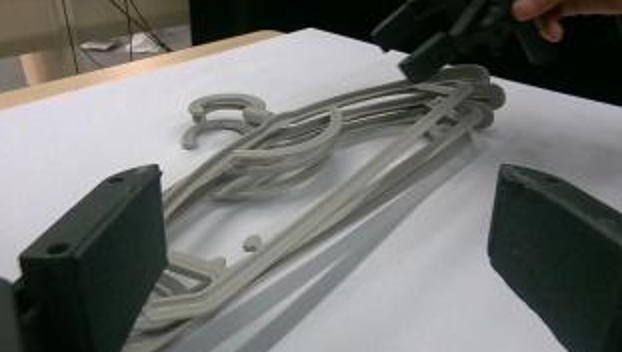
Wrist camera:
Measured from the camera, the spot at (17, 169) is 0.323 m away.
The front-to-back separation from the spot at (77, 211) back to the spot at (299, 327) is 0.153 m.
The spot at (323, 351) lies at roughly 0.219 m from the camera.
